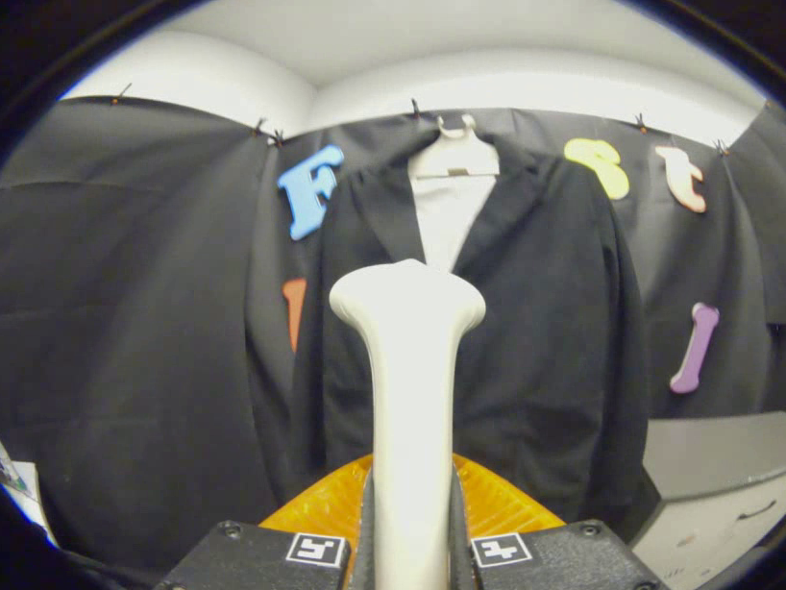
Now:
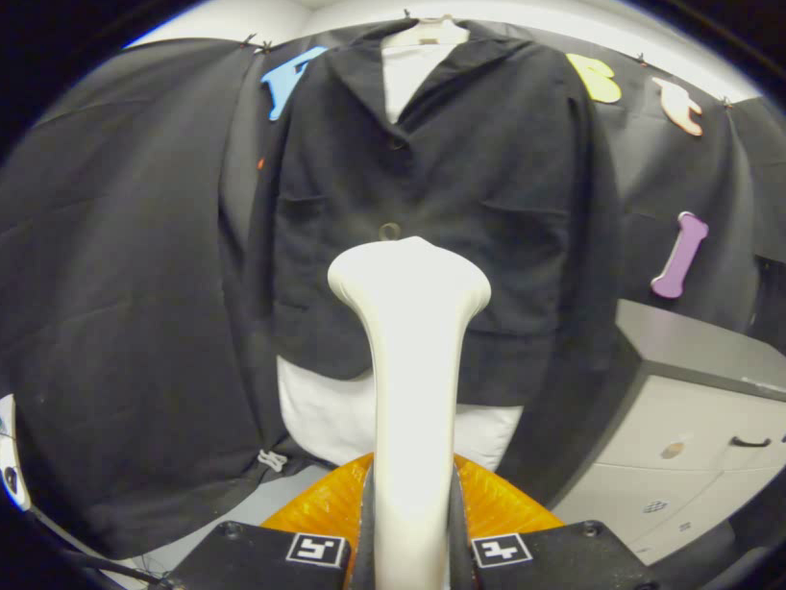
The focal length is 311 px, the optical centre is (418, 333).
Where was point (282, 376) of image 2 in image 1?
hidden
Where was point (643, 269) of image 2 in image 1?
[663, 372]
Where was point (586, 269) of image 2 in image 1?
[623, 435]
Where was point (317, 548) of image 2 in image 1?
on the gripper
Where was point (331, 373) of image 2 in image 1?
hidden
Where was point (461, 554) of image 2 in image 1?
on the gripper
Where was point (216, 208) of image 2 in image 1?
[243, 335]
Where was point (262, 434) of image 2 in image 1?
hidden
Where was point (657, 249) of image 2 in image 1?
[675, 348]
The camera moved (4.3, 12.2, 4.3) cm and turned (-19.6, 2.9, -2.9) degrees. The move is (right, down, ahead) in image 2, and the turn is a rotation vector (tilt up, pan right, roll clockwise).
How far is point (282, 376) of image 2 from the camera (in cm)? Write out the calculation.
Same point in image 1: hidden, so can't triangulate
Estimated depth ≈ 37.2 cm
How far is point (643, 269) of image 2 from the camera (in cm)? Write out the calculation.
Same point in image 1: (663, 372)
Lens distortion: too large to triangulate
Estimated depth ≈ 64.7 cm
